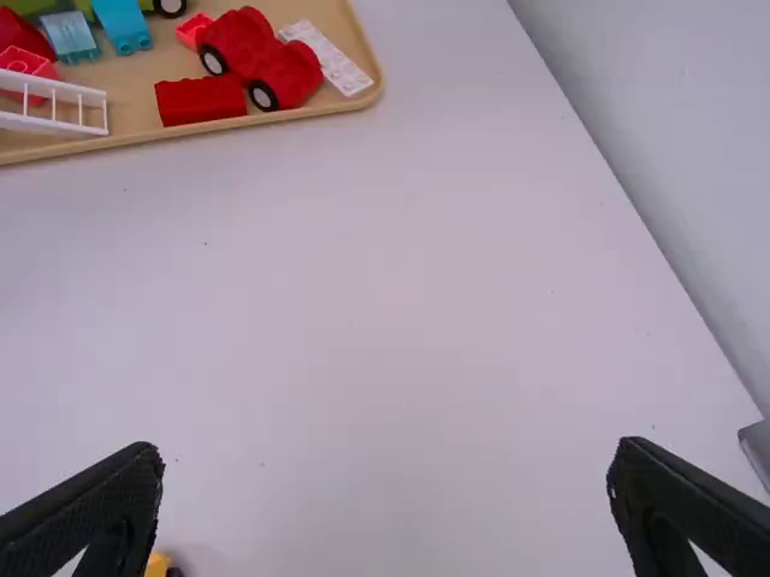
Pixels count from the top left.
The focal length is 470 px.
Should a planner that only sees the left half of the picture be able to grasp the white ladder at 30,84? Answer: yes
Counting pixel columns from the left edge, does the white ladder at 30,84 come after the middle column? Answer: no
